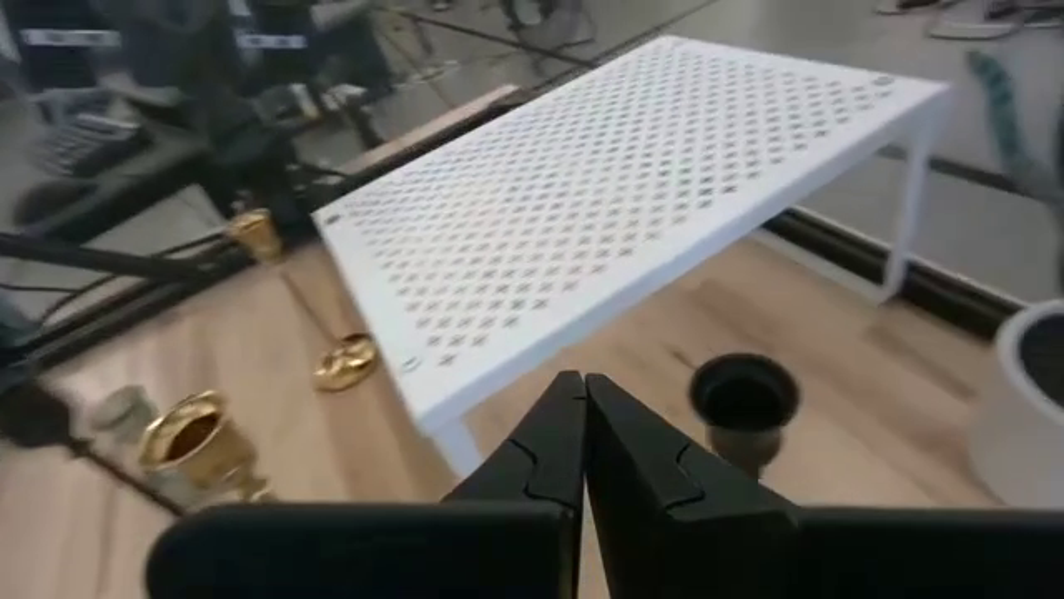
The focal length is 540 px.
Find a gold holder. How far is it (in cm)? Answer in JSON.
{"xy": [197, 456], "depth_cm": 18.1}
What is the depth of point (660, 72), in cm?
39.9
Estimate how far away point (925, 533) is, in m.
0.04
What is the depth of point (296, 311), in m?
0.58
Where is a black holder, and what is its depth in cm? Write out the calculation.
Position in the image: (743, 388)
Endpoints: (693, 375), (782, 431)
Span in the image = sqrt((782 - 693)^2 + (431 - 375)^2) = 105 px
Physical span: about 3.1 cm
Depth = focal length * physical span / span in the image = 540 * 3.1 / 105 = 15.9 cm
